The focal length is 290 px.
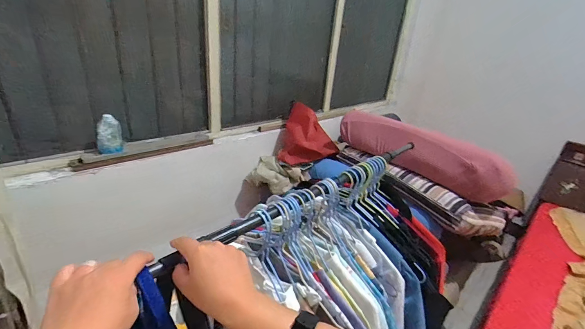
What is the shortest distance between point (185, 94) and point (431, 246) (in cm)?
116.7

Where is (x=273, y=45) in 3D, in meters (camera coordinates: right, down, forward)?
(-0.107, -0.672, 1.637)

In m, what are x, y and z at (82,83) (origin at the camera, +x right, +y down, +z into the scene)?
(-0.761, -0.292, 1.050)

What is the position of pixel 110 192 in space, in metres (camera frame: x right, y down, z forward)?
(-0.740, 0.114, 1.179)

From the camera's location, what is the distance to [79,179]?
1080 mm

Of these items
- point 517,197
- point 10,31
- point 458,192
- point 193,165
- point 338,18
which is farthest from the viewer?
point 517,197

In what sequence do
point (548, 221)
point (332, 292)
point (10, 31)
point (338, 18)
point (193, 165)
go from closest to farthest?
point (332, 292), point (10, 31), point (193, 165), point (338, 18), point (548, 221)

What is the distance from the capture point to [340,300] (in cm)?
55.8

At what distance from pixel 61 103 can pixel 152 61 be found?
0.365 m

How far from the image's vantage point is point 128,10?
1.076 metres

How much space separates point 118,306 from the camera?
29.9 centimetres

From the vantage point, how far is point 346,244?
656 mm

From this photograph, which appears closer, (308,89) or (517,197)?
(308,89)

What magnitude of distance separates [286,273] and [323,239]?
120mm

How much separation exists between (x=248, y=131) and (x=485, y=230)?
122.6cm

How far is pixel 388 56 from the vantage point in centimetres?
249.4

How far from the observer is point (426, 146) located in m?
1.231

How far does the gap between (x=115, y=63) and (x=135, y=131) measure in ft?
0.910

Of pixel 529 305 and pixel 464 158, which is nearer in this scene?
pixel 464 158

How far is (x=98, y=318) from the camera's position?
0.279 metres

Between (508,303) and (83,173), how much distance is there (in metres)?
1.893

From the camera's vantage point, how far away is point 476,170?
109.8cm

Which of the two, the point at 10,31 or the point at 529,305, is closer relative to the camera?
the point at 10,31
